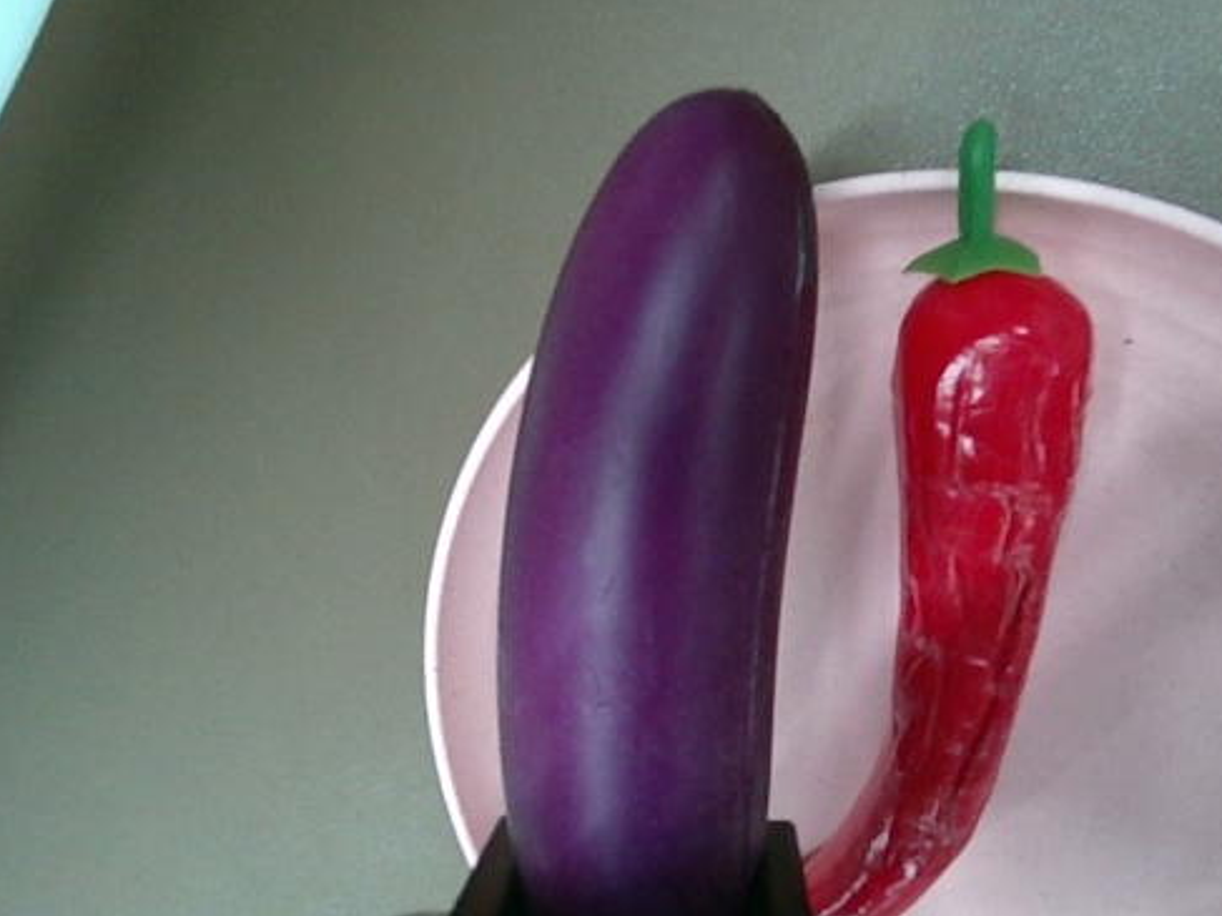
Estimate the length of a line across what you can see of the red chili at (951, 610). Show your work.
Real span ≈ 12.1 cm
Endpoints: (902, 911), (1013, 242)
Span in pixels = √((1013 - 902)² + (911 - 242)²) = 678 px
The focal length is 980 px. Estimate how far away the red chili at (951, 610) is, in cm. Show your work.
Distance from the camera = focal length × real span / span in pixels = 980 × 12.1 / 678 = 17.5 cm
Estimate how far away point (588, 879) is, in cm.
11.9
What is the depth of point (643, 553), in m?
0.112
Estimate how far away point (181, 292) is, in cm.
23.8
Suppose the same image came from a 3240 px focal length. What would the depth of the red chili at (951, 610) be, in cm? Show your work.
Distance from the camera = focal length × real span / span in pixels = 3240 × 12.1 / 678 = 57.8 cm
